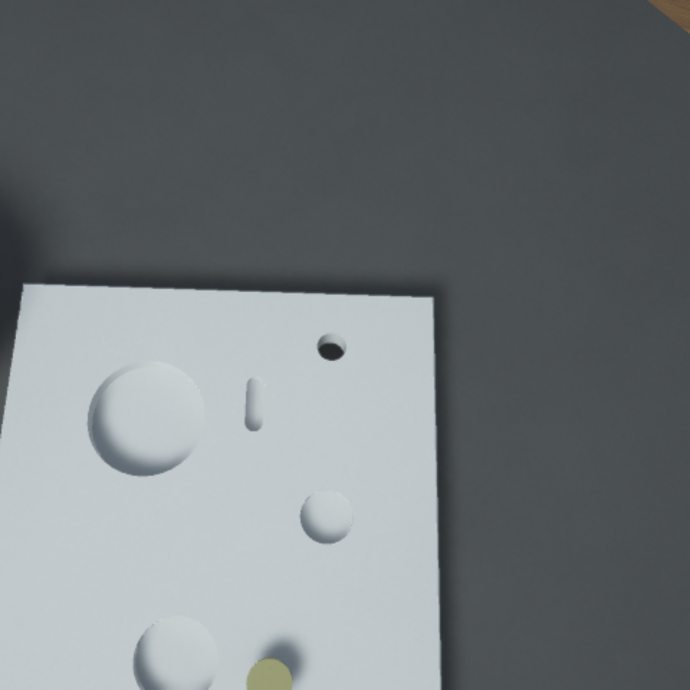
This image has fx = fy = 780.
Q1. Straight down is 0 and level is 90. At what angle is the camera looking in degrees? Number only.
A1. 18

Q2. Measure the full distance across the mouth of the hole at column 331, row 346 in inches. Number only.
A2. 0.4

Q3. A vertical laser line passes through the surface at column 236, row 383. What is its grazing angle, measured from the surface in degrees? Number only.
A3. 90

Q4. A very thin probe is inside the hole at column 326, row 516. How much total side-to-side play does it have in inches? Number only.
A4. 0.7

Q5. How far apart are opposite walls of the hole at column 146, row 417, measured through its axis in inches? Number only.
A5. 1.6

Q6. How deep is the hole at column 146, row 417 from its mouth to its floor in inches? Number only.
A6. 0.3

